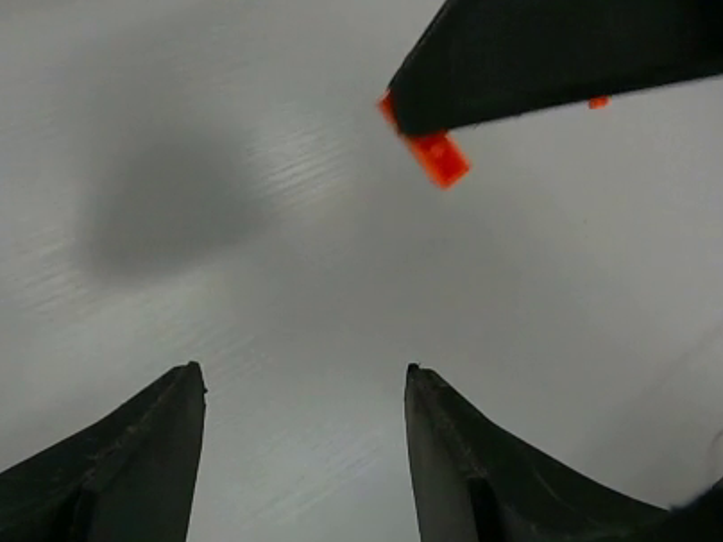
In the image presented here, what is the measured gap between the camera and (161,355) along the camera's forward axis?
33.8 cm

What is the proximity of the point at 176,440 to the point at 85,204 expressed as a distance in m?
0.233

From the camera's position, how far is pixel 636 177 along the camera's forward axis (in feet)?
1.718

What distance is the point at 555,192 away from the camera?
48.1 centimetres

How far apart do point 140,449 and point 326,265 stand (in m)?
0.291

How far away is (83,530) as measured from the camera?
76 millimetres

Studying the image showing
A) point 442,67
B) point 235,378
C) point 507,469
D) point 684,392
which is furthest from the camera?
point 684,392

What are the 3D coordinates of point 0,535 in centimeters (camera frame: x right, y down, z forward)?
(-3.2, 2.4, 6.0)

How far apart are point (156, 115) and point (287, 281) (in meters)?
0.107

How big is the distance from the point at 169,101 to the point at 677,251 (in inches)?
15.47

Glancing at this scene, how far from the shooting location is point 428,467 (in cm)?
11.4

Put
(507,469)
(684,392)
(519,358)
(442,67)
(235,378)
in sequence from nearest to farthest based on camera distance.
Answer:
1. (507,469)
2. (442,67)
3. (235,378)
4. (519,358)
5. (684,392)

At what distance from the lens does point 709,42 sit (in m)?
0.146

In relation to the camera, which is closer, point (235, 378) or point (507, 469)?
point (507, 469)

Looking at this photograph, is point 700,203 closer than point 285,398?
No

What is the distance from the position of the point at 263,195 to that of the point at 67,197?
99mm

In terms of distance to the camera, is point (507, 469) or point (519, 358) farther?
point (519, 358)

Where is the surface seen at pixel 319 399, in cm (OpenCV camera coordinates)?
(-2.3, 7.0, 37.9)

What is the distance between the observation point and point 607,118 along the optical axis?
0.512 m

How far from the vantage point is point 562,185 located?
0.484 metres

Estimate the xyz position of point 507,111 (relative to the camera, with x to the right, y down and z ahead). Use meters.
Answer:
(0.030, -0.033, 0.149)

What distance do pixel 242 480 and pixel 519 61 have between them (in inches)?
10.72

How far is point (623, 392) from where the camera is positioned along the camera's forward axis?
50.1 cm
